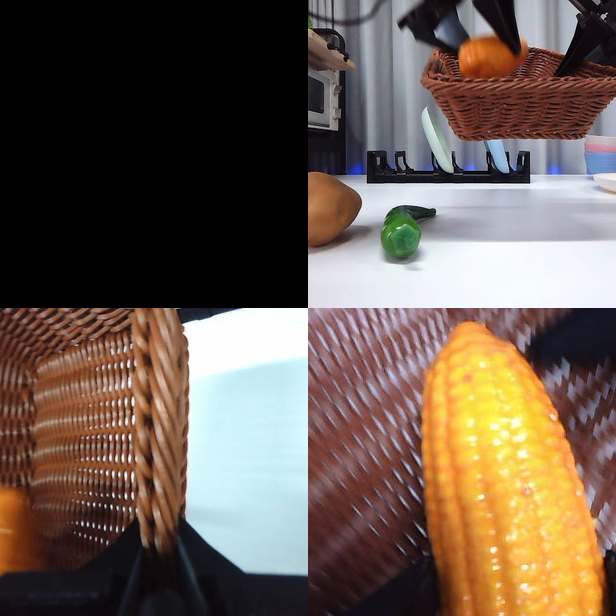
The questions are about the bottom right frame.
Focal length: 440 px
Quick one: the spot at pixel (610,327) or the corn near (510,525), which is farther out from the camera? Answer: the spot at pixel (610,327)
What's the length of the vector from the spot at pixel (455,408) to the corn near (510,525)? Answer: approx. 4.6 cm
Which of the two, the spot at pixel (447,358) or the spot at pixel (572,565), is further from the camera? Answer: the spot at pixel (447,358)
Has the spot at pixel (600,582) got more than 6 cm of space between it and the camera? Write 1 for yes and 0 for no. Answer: 1
